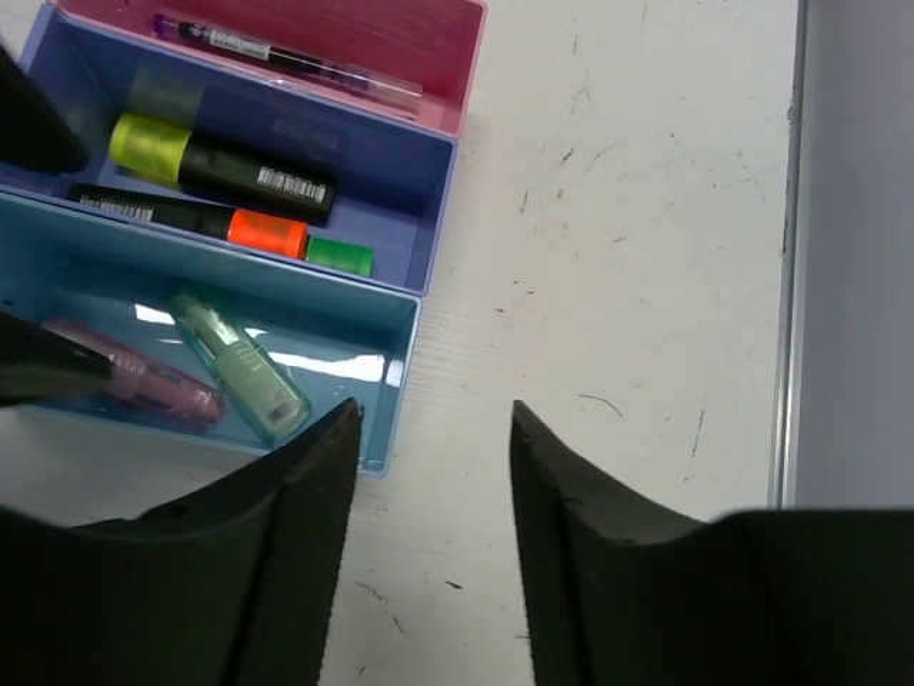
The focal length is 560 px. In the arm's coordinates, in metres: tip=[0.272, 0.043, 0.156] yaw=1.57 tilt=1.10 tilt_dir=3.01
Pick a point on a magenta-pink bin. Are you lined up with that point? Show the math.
Magenta-pink bin: pixel (420, 42)
Going straight down, the gripper lands at: (394, 429)
Gap right in the picture ~ 0.010 m
Gap up in the picture ~ 0.200 m
Picture right, in the arm's axes = (cos(yaw), sin(yaw)) = (cos(1.57), sin(1.57)) = (0.001, 1.000)
Picture up, in the arm's axes = (-sin(yaw), cos(yaw)) = (-1.000, 0.001)
Move = gap right * picture right + gap up * picture up = 0.010 * (0.001, 1.000) + 0.200 * (-1.000, 0.001) = (-0.200, 0.010) m
New position = tip + move = (0.272, 0.043) + (-0.200, 0.010) = (0.072, 0.053) m
Length of the move = sqrt((-0.200)**2 + 0.010**2) = 0.200 m
Lined up (within 0.02 m)? 0.200 >= 0.02, so no
